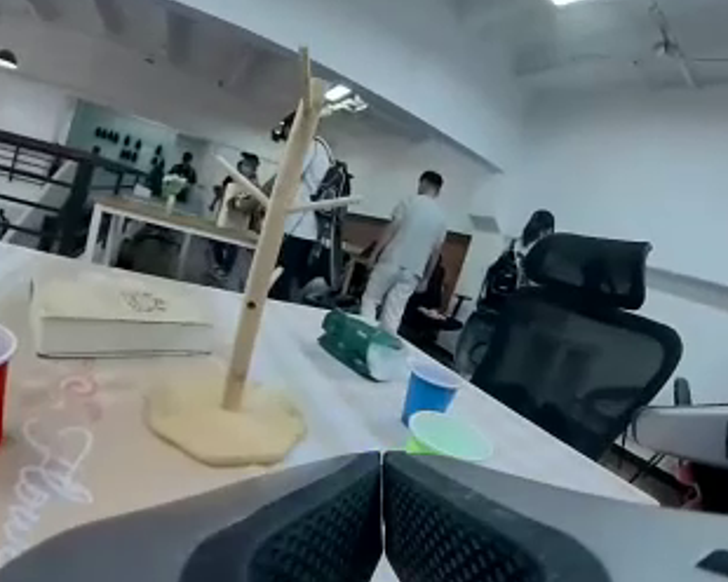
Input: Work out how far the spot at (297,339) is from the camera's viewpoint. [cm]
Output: 66.9 centimeters
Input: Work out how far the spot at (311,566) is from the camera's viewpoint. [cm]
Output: 6.9 centimeters
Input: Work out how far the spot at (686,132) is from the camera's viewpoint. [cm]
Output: 232.6 centimeters
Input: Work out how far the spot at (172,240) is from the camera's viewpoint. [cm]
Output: 422.4 centimeters
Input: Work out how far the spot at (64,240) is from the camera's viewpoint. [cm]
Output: 206.7 centimeters
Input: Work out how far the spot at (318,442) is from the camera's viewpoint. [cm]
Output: 35.7 centimeters
